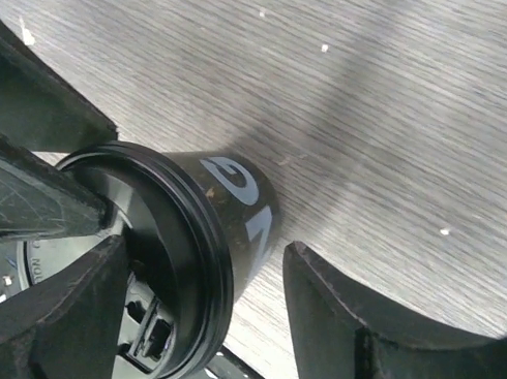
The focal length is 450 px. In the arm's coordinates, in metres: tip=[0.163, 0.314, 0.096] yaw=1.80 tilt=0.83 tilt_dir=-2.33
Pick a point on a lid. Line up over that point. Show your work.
Lid: pixel (189, 242)
Spot straight below the gripper: (204, 249)
Offset right in the image ≈ -0.001 m
Offset up in the image ≈ 0.004 m
Image right, in the arm's axes = (cos(yaw), sin(yaw)) = (cos(1.80), sin(1.80)) = (-0.227, 0.974)
Image up, in the arm's axes = (-sin(yaw), cos(yaw)) = (-0.974, -0.227)
Move = offset right × image right + offset up × image up = -0.001 × (-0.227, 0.974) + 0.004 × (-0.974, -0.227) = (-0.004, -0.002) m
Target = tip + move = (0.163, 0.314) + (-0.004, -0.002) = (0.159, 0.312) m
Distance to move = √((-0.004)² + (-0.002)²) = 0.004 m
Lined up to begin with (within 0.02 m)? 0.004 < 0.02, so yes
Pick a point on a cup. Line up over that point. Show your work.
Cup: pixel (241, 200)
Spot straight below the gripper: (204, 249)
Offset right in the image ≈ -0.005 m (measured in the arm's xy plane; from this camera angle, the point appears right of the landing spot)
Offset up in the image ≈ 0.008 m
Image right, in the arm's axes = (cos(yaw), sin(yaw)) = (cos(1.80), sin(1.80)) = (-0.227, 0.974)
Image up, in the arm's axes = (-sin(yaw), cos(yaw)) = (-0.974, -0.227)
Move = offset right × image right + offset up × image up = -0.005 × (-0.227, 0.974) + 0.008 × (-0.974, -0.227) = (-0.007, -0.007) m
Target = tip + move = (0.163, 0.314) + (-0.007, -0.007) = (0.156, 0.307) m
Distance to move = √((-0.007)² + (-0.007)²) = 0.010 m
Lined up to begin with (within 0.02 m)? 0.010 < 0.02, so yes
